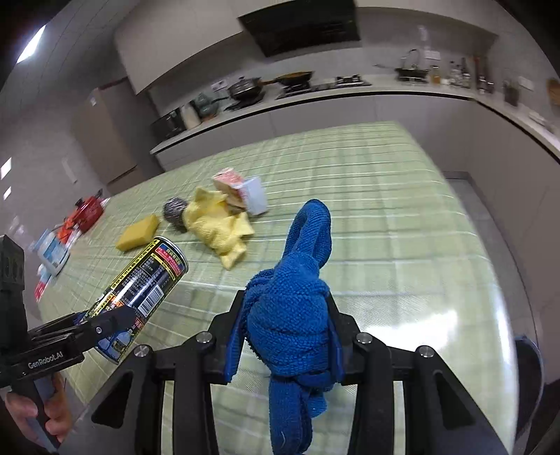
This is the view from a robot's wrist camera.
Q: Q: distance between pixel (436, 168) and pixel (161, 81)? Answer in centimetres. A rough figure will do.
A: 277 centimetres
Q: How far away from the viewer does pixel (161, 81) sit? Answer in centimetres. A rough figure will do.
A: 167 centimetres
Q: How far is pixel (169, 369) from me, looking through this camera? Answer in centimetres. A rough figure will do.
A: 6 centimetres
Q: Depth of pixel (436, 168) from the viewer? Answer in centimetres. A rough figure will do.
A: 27 centimetres
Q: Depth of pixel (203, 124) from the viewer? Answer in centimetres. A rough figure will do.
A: 171 centimetres
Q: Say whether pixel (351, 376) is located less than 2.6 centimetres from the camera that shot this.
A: No
